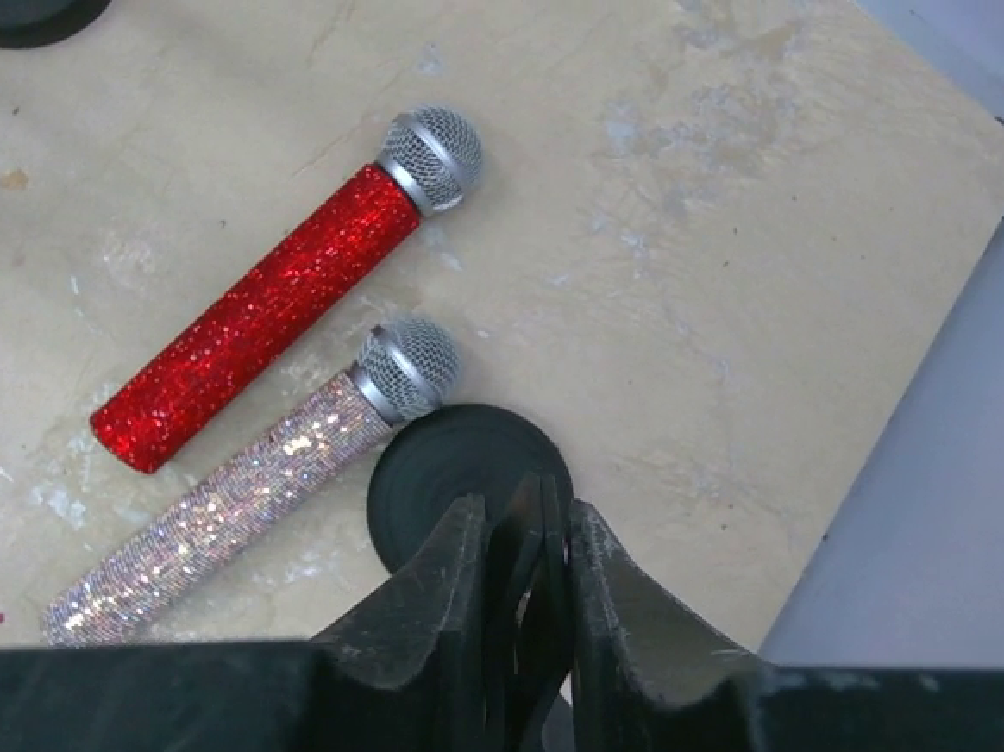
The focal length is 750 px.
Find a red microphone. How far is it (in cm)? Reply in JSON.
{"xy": [418, 180], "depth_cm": 35.9}
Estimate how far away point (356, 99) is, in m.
0.393
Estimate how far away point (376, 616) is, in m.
0.087
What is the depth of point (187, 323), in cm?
38.1
